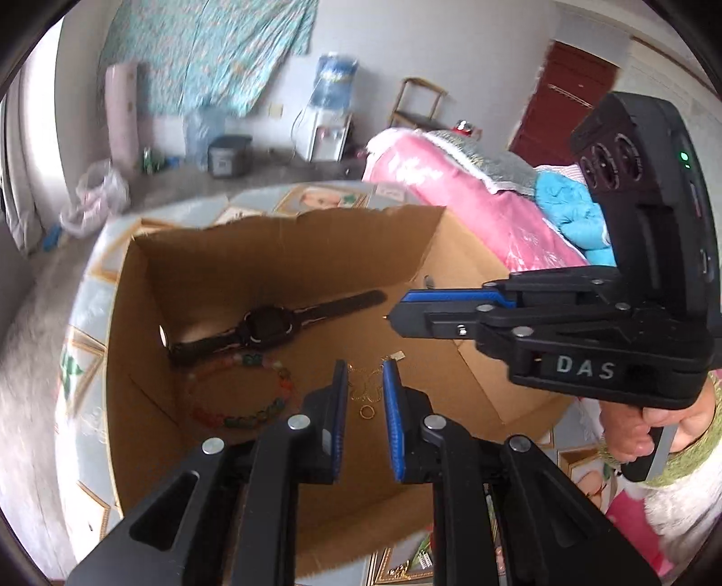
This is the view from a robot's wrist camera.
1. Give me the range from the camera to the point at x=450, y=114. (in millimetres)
I'd estimate 1849 millimetres.
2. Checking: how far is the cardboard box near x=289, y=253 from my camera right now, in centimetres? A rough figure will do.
Its depth is about 23 centimetres.
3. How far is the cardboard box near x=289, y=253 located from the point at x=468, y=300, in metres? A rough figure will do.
Roughly 0.16 metres.
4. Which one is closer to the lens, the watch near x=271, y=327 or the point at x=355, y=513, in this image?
That's the point at x=355, y=513.
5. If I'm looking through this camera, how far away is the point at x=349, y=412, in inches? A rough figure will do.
It's about 9 inches away.
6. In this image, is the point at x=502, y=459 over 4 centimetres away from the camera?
yes
